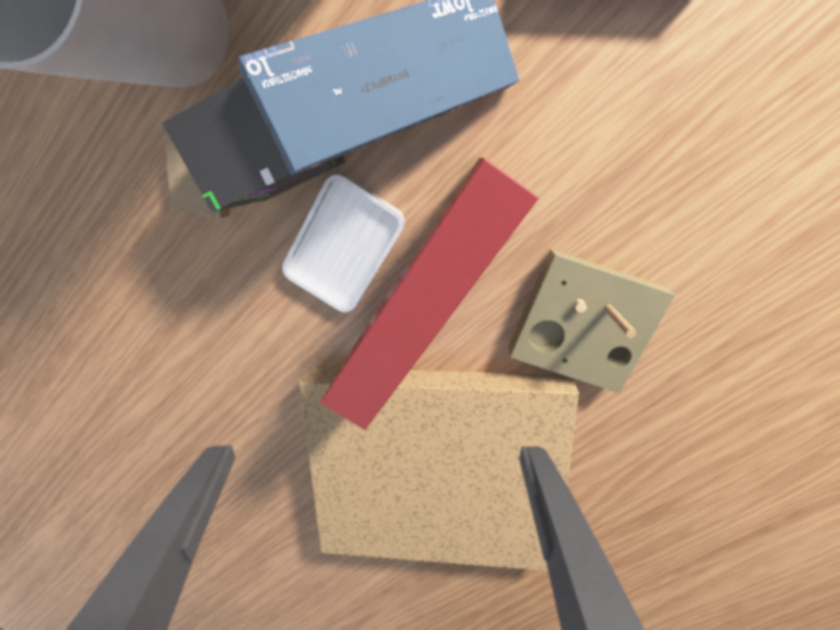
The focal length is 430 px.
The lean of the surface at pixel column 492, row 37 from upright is 58°.
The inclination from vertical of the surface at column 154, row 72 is 5°.
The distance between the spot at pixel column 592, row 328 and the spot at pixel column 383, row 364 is 7 inches.
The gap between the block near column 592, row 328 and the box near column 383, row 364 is 2 inches.
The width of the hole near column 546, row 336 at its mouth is 1 inch.
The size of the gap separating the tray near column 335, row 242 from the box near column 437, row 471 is 2 inches.
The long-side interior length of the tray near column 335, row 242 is 3 inches.
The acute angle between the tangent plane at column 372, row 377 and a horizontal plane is 0°.
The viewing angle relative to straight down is 21°.
